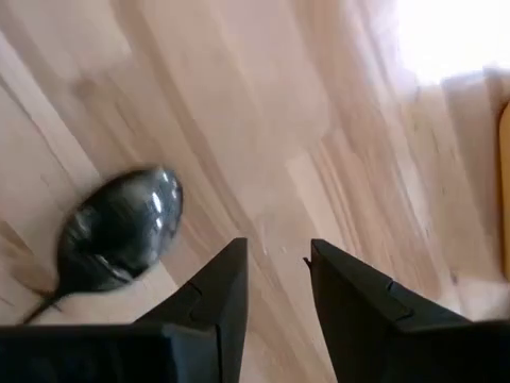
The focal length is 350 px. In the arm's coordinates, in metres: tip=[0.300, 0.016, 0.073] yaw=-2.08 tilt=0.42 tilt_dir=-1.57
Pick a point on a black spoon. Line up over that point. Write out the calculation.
Black spoon: at (120, 228)
Going straight down, the gripper lands at: (214, 201)
Error right in the picture ≈ -0.049 m
Error up in the picture ≈ -0.009 m
Picture right, in the arm's axes = (cos(yaw), sin(yaw)) = (cos(-2.08), sin(-2.08)) = (-0.487, -0.873)
Picture up, in the arm's axes = (-sin(yaw), cos(yaw)) = (0.873, -0.487)
Move = error right × picture right + error up × picture up = -0.049 × (-0.487, -0.873) + (-0.009) × (0.873, -0.487) = (0.016, 0.047) m
New position = tip + move = (0.300, 0.016) + (0.016, 0.047) = (0.316, 0.063) m
Length of the move = √(0.016² + 0.047²) = 0.050 m
Lined up to begin with (within 0.02 m)? 0.050 ≥ 0.02, so no
